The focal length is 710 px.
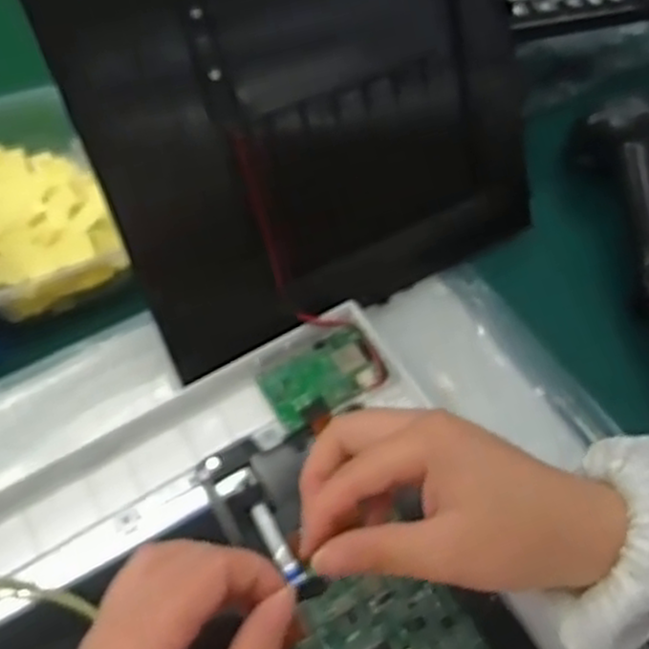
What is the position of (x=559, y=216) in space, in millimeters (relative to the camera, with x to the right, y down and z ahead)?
(157, -72, 447)

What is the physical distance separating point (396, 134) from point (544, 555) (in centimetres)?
23.4

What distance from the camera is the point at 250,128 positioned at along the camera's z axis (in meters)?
0.34

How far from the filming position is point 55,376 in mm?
398

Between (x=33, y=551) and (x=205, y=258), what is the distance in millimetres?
153

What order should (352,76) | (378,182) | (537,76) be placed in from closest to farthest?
(352,76), (378,182), (537,76)

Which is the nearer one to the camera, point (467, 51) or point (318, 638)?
point (318, 638)

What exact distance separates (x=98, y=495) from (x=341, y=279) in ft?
0.53

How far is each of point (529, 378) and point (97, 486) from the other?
0.23 m

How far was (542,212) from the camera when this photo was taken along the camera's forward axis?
454 mm

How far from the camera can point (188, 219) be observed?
0.35m

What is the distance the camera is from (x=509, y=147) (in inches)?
16.67

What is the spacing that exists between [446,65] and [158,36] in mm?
161

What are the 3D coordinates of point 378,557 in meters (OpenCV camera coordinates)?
(0.022, 0.083, 0.270)

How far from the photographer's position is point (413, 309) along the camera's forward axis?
43.3cm

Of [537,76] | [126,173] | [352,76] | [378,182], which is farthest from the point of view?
[537,76]

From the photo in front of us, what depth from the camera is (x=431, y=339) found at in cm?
42.1

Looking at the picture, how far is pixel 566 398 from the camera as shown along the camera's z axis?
15.63 inches

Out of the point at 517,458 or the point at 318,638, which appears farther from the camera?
the point at 318,638

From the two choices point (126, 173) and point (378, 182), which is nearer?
point (126, 173)

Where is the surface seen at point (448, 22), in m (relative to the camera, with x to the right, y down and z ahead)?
(0.069, -0.168, 0.369)

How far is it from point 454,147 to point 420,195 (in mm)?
36

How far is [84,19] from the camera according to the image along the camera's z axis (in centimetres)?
28.8
